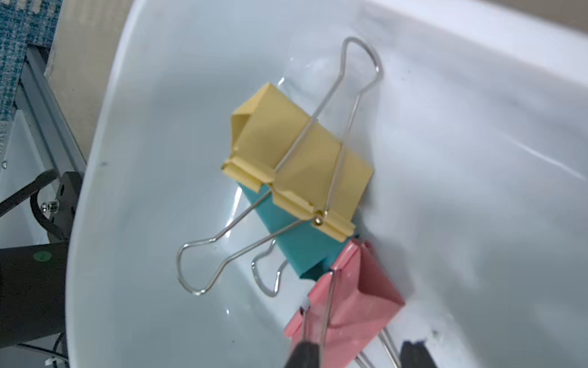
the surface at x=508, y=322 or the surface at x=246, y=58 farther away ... surface at x=246, y=58
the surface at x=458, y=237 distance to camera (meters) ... 0.119
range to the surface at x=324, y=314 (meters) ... 0.137
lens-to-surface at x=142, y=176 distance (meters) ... 0.161
